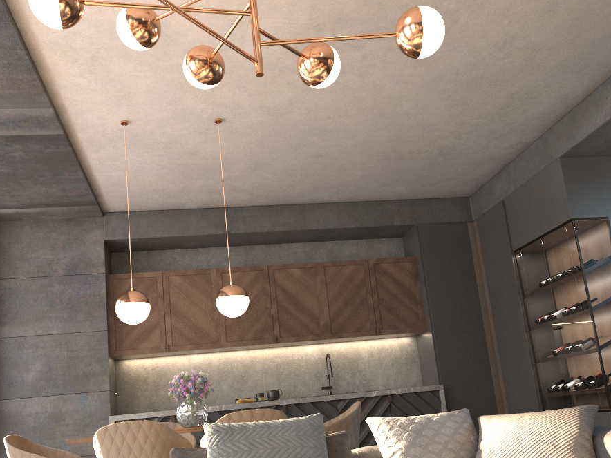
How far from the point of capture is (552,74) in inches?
185

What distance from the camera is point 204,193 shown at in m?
6.20

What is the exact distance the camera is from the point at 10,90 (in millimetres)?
4017

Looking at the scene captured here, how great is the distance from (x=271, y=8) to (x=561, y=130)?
9.92ft

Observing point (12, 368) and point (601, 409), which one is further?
point (12, 368)

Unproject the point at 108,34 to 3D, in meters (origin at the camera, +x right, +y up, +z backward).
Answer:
(-1.15, 1.13, -3.67)

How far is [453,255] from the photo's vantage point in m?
6.87

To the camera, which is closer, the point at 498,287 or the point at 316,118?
the point at 316,118

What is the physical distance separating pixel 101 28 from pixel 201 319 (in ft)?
11.3

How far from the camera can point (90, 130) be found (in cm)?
472

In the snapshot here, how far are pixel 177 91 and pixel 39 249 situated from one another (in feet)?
9.24

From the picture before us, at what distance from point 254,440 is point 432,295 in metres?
4.55

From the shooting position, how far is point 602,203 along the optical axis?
539cm

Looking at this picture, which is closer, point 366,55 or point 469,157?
point 366,55

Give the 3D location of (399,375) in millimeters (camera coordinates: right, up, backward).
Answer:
(1070, -1669, -6856)

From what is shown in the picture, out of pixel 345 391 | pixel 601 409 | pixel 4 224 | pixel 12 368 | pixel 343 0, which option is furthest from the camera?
pixel 345 391

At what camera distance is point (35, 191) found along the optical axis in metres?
5.56

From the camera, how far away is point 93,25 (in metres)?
3.59

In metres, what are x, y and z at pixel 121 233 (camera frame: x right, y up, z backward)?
(-1.91, -0.05, -6.35)

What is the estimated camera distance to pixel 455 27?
4010mm

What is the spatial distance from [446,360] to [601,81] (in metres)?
3.08

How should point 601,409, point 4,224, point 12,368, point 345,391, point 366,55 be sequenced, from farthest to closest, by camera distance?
point 345,391 > point 4,224 > point 12,368 > point 601,409 > point 366,55

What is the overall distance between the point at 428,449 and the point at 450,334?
4.16 m
